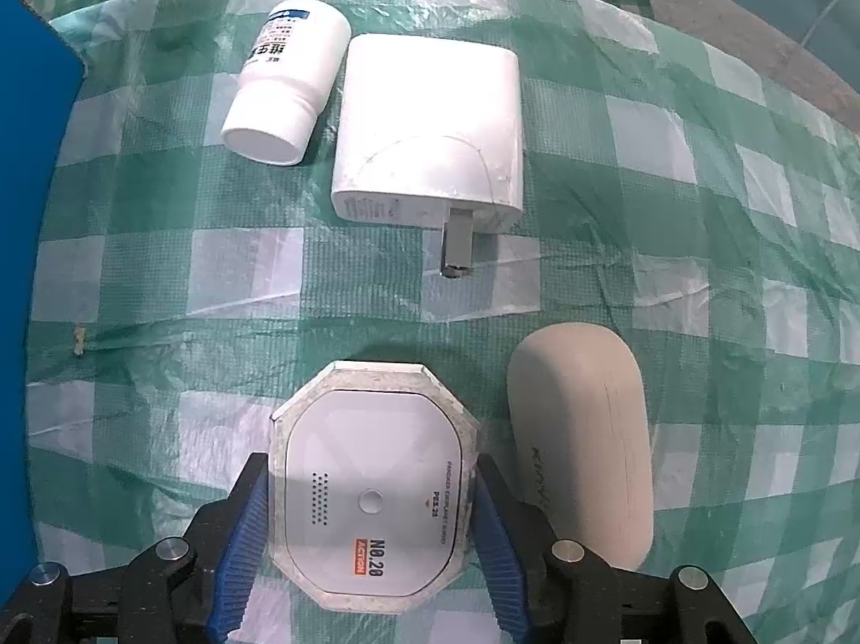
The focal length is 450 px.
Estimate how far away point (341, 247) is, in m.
0.124
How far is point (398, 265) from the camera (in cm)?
12.4
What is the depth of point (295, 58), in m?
0.100
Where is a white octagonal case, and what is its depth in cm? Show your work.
Position in the image: (374, 457)
Edges: (271, 482), (470, 493)
Apparent size = sqrt((470 - 271)^2 + (493 - 482)^2) = 199 px
Real size ≈ 4.7 cm
Distance = focal length * real size / apparent size = 450 * 4.7 / 199 = 10.6 cm
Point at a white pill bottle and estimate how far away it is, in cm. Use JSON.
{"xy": [287, 81], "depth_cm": 10.1}
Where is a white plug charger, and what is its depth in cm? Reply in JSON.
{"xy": [432, 132], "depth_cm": 9.7}
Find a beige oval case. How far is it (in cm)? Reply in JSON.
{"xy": [584, 442], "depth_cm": 8.9}
